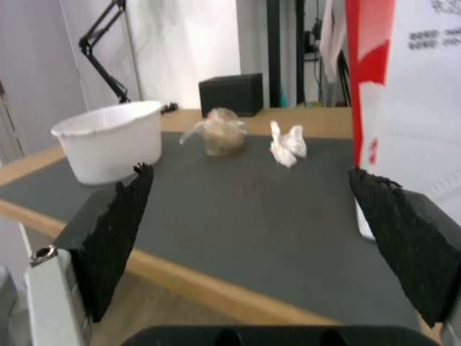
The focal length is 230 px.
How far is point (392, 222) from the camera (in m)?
0.09
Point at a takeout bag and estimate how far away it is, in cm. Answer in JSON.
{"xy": [413, 96], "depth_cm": 21.7}
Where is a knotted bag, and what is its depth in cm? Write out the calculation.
Position in the image: (221, 132)
Opposite edges: (196, 123), (243, 142)
Size in the image = √((243 - 196)² + (142 - 123)²) = 51 px
Actual size ≈ 10.8 cm
Distance from the camera = focal length × actual size / size in the image = 230 × 10.8 / 51 = 48.7 cm
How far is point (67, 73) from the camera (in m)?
1.22
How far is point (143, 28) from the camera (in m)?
1.04
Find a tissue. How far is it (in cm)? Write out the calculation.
Position in the image: (287, 141)
Opposite edges: (270, 144), (306, 144)
Size in the image = 306 - 270 = 36 px
Actual size ≈ 7.1 cm
Distance from the camera = focal length × actual size / size in the image = 230 × 7.1 / 36 = 45.4 cm
